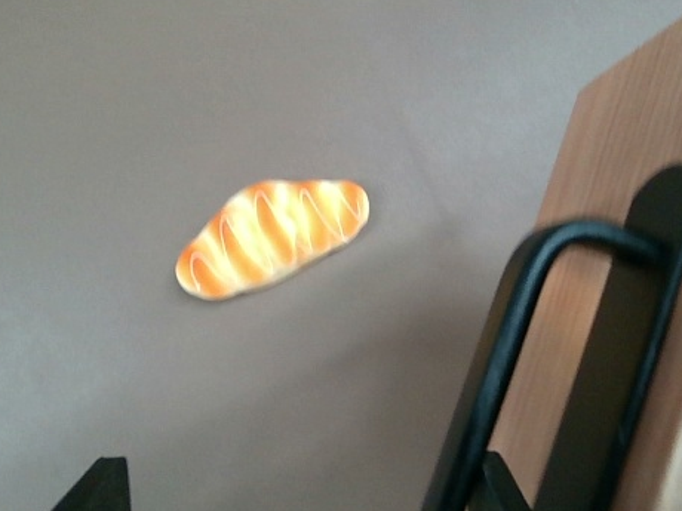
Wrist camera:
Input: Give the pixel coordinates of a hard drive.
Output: no hard drive visible
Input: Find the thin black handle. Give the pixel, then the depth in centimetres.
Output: (x=490, y=373), 14.1 centimetres
